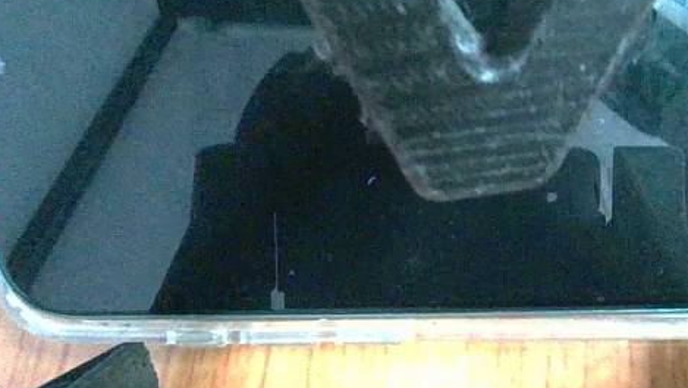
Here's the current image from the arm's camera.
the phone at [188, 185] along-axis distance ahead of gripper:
0.9 cm.
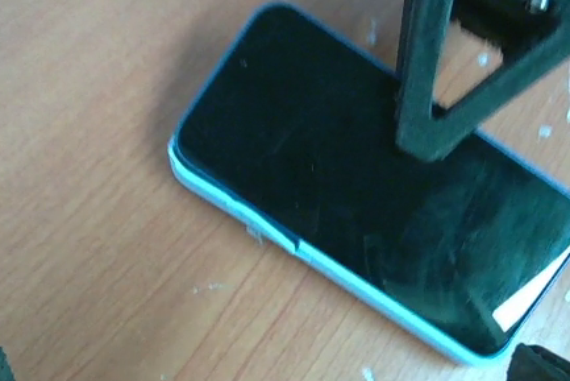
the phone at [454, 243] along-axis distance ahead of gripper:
9.7 cm.
